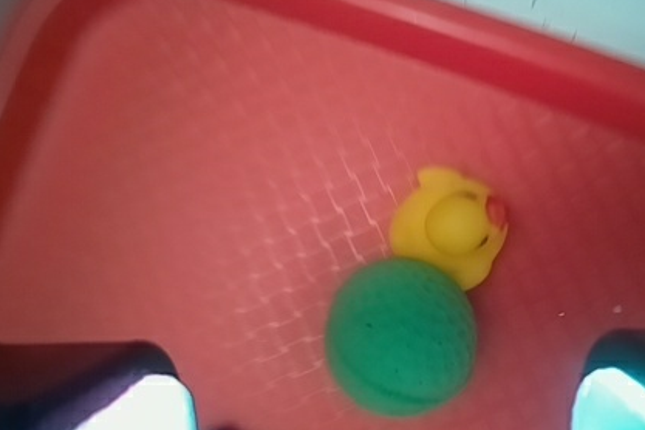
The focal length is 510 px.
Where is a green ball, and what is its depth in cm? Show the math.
Pixel: (401, 325)
Opposite edges: (400, 259), (400, 415)
Apparent size = 415 - 259 = 156 px
Real size ≈ 3.9 cm
Distance = focal length · real size / apparent size = 510 · 3.9 / 156 = 12.8 cm
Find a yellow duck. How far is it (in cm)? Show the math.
Pixel: (449, 226)
Opposite edges: (406, 202), (500, 250)
Apparent size = √((500 - 406)² + (250 - 202)²) = 106 px
Real size ≈ 2.9 cm
Distance = focal length · real size / apparent size = 510 · 2.9 / 106 = 14.0 cm
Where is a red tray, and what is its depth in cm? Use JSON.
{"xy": [212, 110], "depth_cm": 17.3}
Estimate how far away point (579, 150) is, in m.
0.16
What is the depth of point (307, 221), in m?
0.17
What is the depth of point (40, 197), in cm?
17.8
